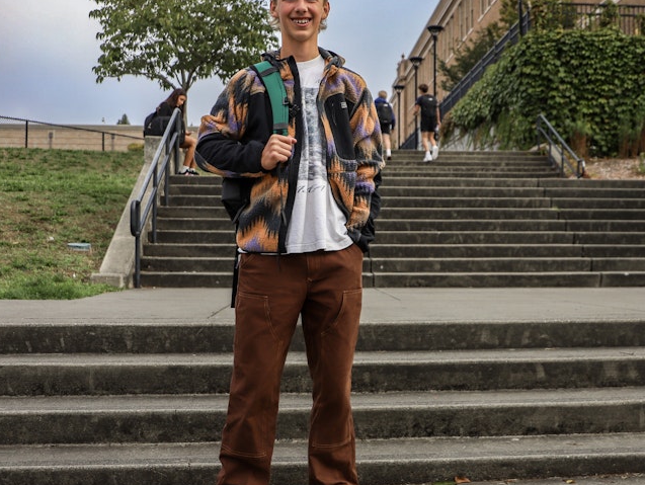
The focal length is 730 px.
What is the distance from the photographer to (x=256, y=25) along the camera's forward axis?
25343mm

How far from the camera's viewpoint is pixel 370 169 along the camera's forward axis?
9.16 ft

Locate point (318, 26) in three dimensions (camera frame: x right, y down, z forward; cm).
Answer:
(-2, -82, 279)

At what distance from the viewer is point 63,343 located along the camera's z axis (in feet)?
14.1

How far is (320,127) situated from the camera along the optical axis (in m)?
2.77

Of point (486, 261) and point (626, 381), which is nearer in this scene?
point (626, 381)

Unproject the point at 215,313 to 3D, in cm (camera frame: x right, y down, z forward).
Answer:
(-77, 51, 521)

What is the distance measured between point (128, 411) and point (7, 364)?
2.81 ft

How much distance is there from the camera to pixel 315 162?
2.74 m

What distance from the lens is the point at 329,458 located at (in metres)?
2.80

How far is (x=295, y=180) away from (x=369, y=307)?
311cm

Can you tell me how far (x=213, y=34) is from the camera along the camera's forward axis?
81.6 ft

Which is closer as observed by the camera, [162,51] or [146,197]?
[146,197]

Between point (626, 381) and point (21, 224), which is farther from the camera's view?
point (21, 224)

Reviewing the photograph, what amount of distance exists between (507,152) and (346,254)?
13287mm

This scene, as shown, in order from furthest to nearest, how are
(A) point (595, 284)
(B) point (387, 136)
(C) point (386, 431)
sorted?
1. (B) point (387, 136)
2. (A) point (595, 284)
3. (C) point (386, 431)

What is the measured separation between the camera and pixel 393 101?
248ft

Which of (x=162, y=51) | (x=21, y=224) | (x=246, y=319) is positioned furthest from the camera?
(x=162, y=51)

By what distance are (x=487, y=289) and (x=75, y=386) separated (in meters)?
4.96

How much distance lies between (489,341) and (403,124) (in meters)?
60.2

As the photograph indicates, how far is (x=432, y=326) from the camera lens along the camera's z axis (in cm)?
448

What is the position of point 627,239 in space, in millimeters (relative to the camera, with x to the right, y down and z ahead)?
(3998, -40, 9471)

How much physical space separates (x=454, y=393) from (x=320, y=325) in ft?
5.20
